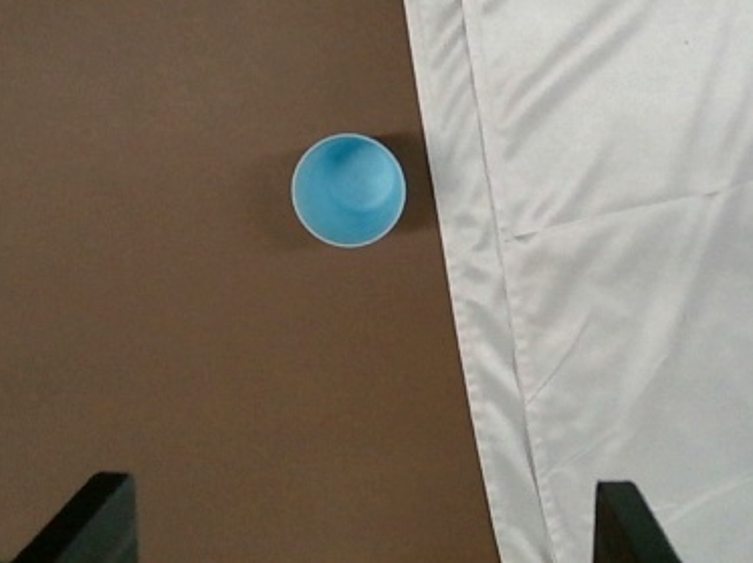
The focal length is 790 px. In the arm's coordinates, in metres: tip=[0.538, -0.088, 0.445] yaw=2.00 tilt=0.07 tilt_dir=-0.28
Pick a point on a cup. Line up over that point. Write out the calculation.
Cup: at (352, 188)
Where the gripper would land: (428, 220)
Offset right in the picture ≈ -0.056 m
Offset up in the picture ≈ 0.028 m
Picture right, in the arm's axes = (cos(yaw), sin(yaw)) = (cos(2.00), sin(2.00)) = (-0.416, 0.909)
Picture up, in the arm's axes = (-sin(yaw), cos(yaw)) = (-0.909, -0.416)
Move = offset right × picture right + offset up × picture up = -0.056 × (-0.416, 0.909) + 0.028 × (-0.909, -0.416) = (-0.002, -0.063) m
Goal = tip + move = (0.538, -0.088) + (-0.002, -0.063) = (0.536, -0.151) m
Length of the move = √((-0.002)² + (-0.063)²) = 0.063 m
Already lined up (within 0.02 m)? 0.063 ≥ 0.02, so no
